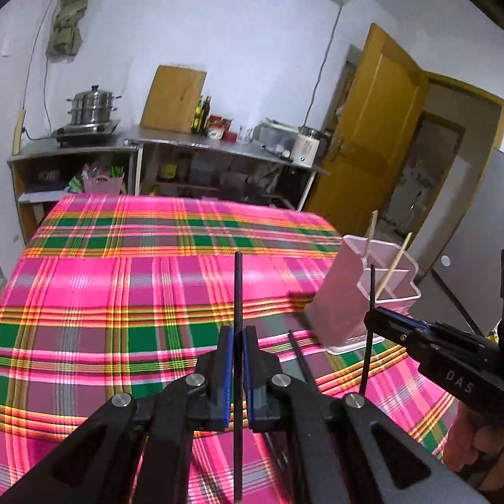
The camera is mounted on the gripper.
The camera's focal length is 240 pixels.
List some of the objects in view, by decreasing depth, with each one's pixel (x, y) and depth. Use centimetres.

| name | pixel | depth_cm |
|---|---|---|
| dark glass bottle | [206, 107] | 123.6 |
| yellow wooden door | [382, 107] | 116.3 |
| wooden cutting board | [175, 93] | 111.5 |
| pink plastic basket | [100, 184] | 98.5 |
| silver steamer pot | [95, 106] | 81.4 |
| pink plastic basket | [335, 314] | 30.8 |

